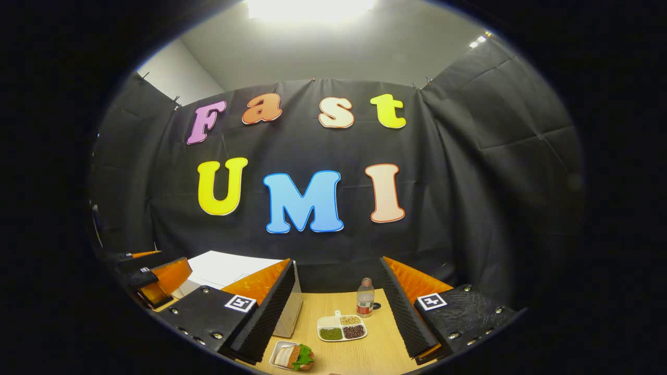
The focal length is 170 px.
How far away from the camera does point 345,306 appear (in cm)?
51.2

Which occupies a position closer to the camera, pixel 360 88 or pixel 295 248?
pixel 295 248

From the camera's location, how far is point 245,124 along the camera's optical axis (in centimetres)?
71.5

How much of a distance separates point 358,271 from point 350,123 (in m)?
0.812

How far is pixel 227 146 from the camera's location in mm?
695

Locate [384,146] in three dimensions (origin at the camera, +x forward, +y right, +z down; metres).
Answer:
(0.772, 0.247, -0.251)

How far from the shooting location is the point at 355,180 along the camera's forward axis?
29.32 inches

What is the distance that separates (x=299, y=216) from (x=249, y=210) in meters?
0.240

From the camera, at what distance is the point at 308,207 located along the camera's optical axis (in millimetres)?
717

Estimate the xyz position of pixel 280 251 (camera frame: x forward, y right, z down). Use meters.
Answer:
(0.685, -0.246, 0.314)

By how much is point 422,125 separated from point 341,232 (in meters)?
0.777

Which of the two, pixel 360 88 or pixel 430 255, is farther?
pixel 360 88

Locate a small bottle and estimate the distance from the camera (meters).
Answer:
(365, 298), 0.438 meters

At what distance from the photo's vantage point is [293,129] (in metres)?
0.739

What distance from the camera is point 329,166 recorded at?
0.741 m

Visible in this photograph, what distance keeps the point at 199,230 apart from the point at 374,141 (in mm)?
1052

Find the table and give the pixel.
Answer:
[359, 354]

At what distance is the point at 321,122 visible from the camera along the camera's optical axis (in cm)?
75.6
